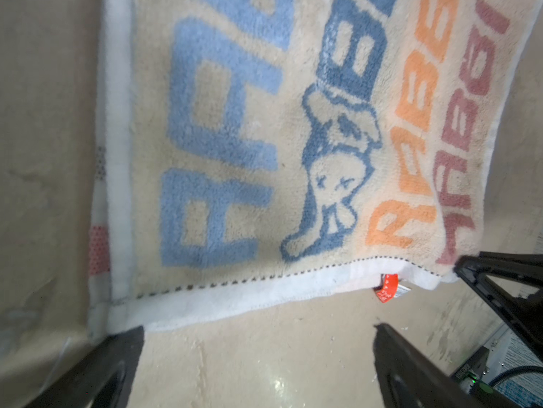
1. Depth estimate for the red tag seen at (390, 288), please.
18.6 centimeters
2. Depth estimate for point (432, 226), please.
18.1 centimeters
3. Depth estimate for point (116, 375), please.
7.5 centimeters
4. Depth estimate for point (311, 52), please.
10.1 centimeters
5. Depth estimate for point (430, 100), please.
16.0 centimeters
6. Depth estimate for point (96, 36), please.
6.8 centimeters
